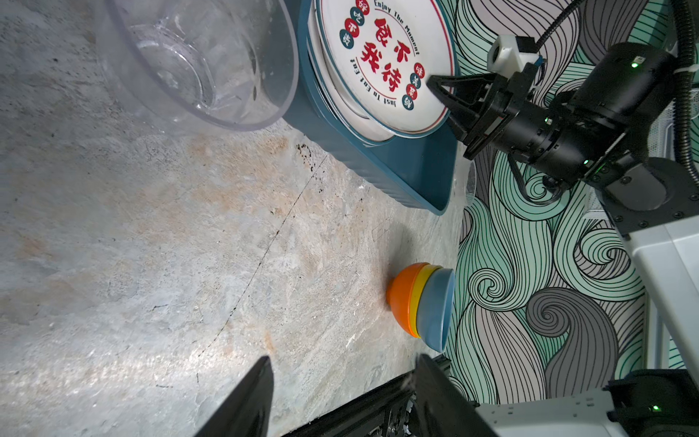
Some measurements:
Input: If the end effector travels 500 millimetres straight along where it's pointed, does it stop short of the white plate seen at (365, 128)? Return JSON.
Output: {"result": false}
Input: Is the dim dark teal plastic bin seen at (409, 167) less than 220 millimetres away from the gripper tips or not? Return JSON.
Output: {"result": false}
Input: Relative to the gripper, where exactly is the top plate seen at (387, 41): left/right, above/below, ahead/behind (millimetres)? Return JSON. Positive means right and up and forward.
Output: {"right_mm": 53, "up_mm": 137, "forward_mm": 275}
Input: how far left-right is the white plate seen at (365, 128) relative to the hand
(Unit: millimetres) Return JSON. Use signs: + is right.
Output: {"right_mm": 26}
